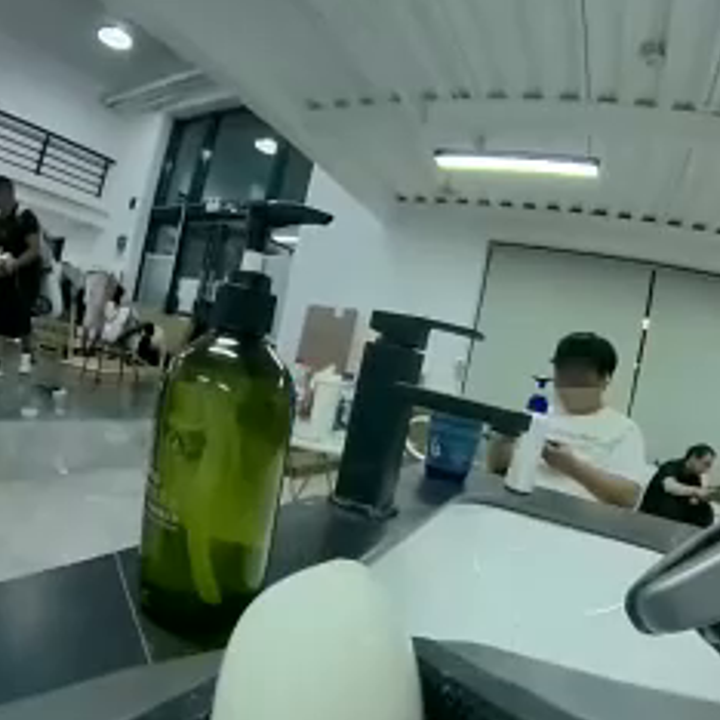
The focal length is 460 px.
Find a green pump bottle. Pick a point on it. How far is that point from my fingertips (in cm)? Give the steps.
Where the fingertips would meet: pixel (375, 624), depth ≈ 11.0 cm
Green pump bottle: pixel (220, 460), depth ≈ 17.6 cm
Forward = object depth − fingertip depth = 17.6 − 11.0 = 6.6 cm
Right of the fingertips ≈ -5.6 cm
Down from the fingertips ≈ -3.4 cm
Total distance = √(forward² + right² + down²) = √(6.6² + (-5.6)² + (-3.4)²) = 9.3 cm
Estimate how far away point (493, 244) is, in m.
4.761
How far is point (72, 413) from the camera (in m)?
2.602
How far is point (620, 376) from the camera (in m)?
4.197
